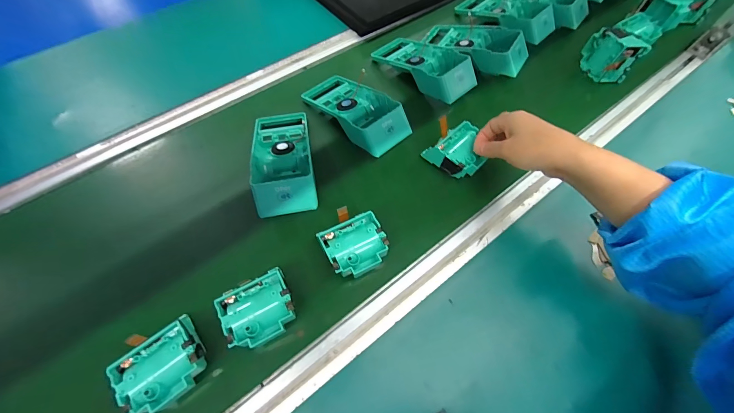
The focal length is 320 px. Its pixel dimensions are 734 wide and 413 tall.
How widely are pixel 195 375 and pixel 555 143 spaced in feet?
1.504

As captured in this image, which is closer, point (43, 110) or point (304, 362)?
point (304, 362)

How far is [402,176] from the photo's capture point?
472 mm

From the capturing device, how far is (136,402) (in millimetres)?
302

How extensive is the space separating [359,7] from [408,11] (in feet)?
0.343

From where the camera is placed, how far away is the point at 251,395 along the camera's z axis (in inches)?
13.35

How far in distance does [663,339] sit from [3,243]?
884mm

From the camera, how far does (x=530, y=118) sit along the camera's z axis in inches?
14.56

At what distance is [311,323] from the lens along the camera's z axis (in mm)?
378

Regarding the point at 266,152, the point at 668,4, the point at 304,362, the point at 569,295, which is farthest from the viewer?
the point at 668,4

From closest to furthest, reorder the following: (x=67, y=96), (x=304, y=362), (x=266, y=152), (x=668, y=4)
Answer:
(x=304, y=362) → (x=266, y=152) → (x=668, y=4) → (x=67, y=96)

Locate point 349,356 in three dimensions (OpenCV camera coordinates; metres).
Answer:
(-0.020, 0.167, 0.353)

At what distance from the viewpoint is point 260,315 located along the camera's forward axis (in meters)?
0.341

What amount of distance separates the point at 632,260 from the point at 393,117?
32.7 centimetres

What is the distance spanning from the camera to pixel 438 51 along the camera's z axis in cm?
56.3

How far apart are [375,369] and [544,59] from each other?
0.652 meters

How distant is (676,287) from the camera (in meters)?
0.322

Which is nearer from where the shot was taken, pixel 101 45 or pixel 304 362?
pixel 304 362

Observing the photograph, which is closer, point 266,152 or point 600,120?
point 266,152

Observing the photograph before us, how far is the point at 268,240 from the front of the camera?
0.423 metres

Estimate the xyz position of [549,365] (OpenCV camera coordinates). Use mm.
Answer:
(205, 179, 355)

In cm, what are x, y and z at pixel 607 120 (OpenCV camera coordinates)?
(40.6, -14.6, 53.4)

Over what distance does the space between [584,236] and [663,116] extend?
1.008ft
